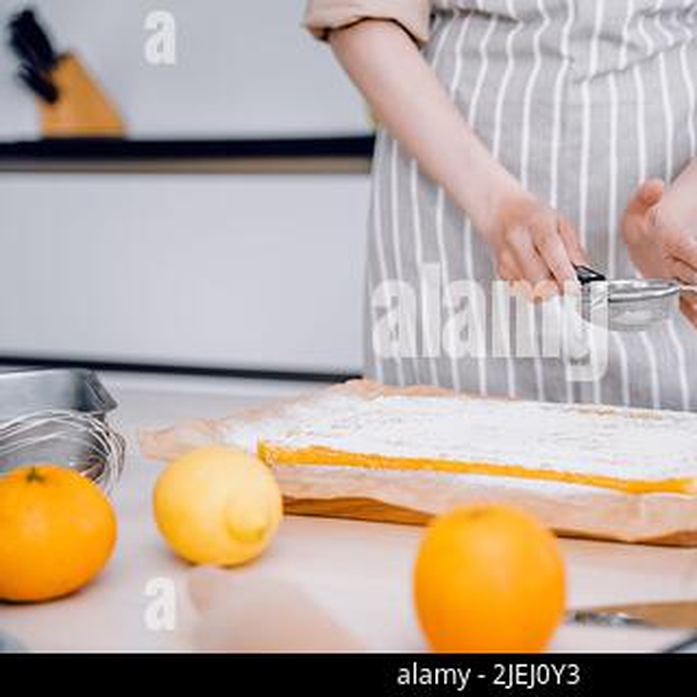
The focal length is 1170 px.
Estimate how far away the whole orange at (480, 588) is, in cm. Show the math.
Edge pixels: (412, 578), (566, 578)
True size ~ 7.4 cm
Size in the image = 566 - 412 = 154 px
Distance from the camera = focal length * true size / size in the image = 1170 * 7.4 / 154 = 56.2 cm
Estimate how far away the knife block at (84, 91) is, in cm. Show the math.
Edge pixels: (39, 122), (125, 122)
True size ~ 21.2 cm
Size in the image = 125 - 39 = 86 px
Distance from the camera = focal length * true size / size in the image = 1170 * 21.2 / 86 = 288.4 cm
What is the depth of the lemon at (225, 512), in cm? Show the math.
Edge pixels: (151, 504), (282, 504)
True size ~ 8.2 cm
Size in the image = 282 - 151 = 131 px
Distance from the camera = focal length * true size / size in the image = 1170 * 8.2 / 131 = 73.2 cm
